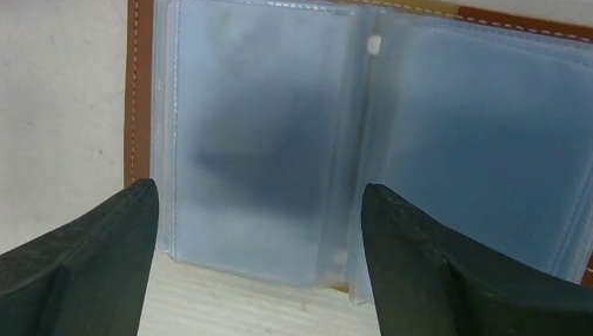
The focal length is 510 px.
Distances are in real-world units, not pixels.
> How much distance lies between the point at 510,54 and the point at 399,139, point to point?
38 millimeters.
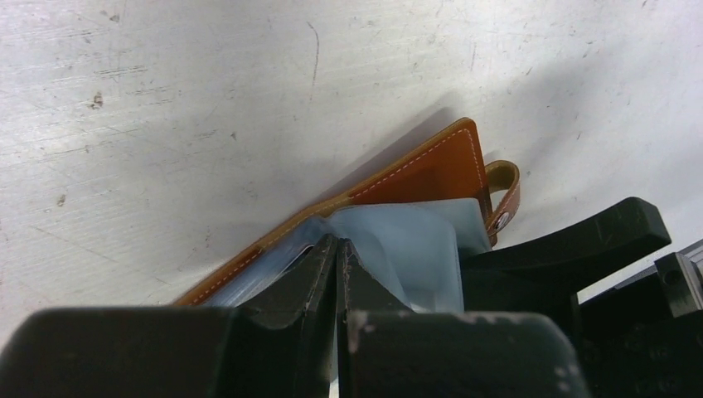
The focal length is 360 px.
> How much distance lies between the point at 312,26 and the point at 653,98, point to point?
229 millimeters.
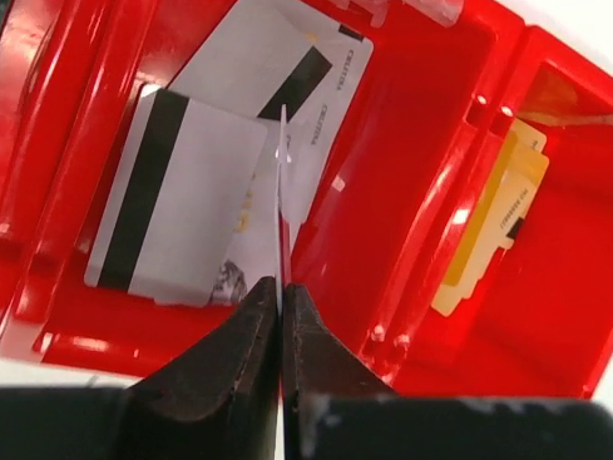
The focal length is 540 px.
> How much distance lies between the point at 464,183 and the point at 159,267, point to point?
129 millimeters.
